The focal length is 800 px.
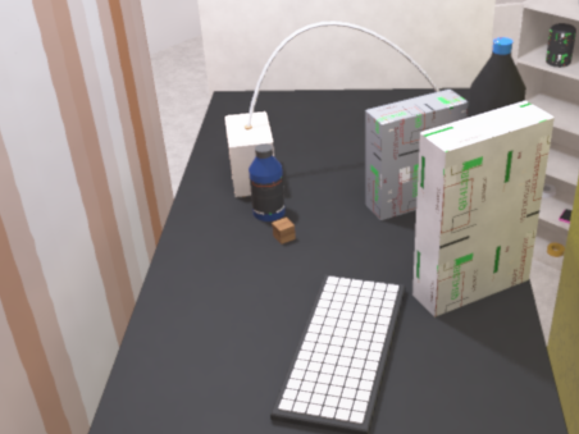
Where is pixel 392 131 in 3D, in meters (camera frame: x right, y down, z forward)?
(0.170, -0.141, 1.320)

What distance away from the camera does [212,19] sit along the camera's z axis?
1.79 meters

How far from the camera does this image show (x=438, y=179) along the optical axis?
107.0cm

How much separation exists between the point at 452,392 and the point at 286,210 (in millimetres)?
513

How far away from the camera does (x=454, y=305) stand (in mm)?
1201

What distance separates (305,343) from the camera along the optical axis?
3.733 ft

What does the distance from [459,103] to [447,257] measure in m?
0.33

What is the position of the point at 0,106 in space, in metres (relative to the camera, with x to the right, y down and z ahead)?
(-0.402, -0.153, 1.124)

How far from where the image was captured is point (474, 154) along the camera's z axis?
1.06 metres

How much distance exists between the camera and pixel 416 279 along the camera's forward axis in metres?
1.21

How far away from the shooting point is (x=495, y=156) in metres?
1.08

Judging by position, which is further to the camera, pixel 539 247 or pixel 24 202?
pixel 539 247

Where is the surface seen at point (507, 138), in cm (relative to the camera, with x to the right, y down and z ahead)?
(29.3, -10.5, 107.4)

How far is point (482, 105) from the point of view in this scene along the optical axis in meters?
1.28

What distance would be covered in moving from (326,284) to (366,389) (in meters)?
0.23

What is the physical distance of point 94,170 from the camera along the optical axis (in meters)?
1.50

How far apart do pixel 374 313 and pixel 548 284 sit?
1.60m

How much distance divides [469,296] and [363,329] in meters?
0.18

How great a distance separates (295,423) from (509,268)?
42.1 cm
